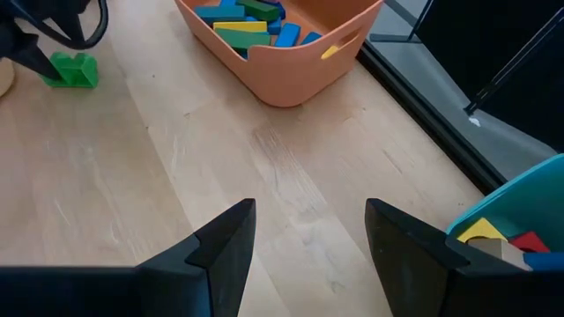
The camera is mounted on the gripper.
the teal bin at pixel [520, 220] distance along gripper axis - 15cm
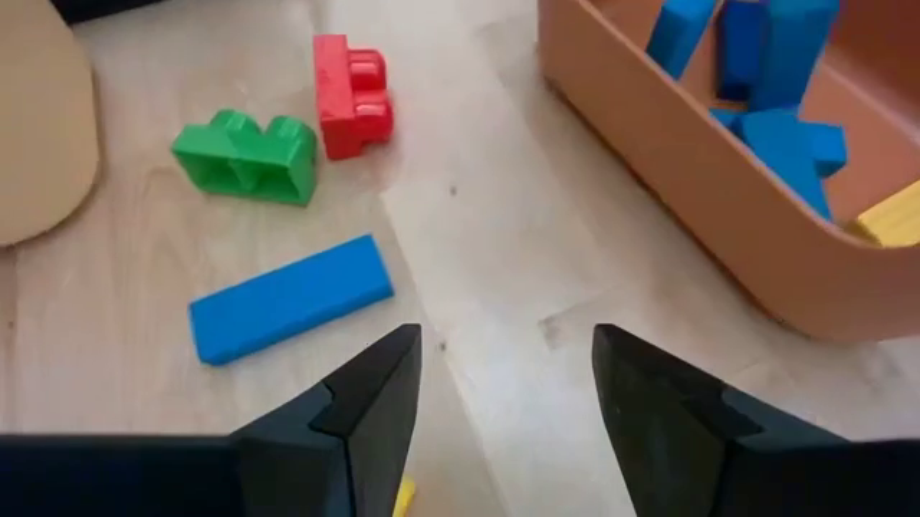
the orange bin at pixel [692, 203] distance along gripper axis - 11cm
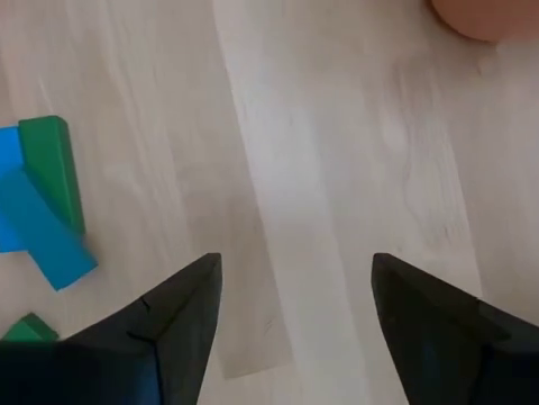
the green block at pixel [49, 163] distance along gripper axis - 12cm
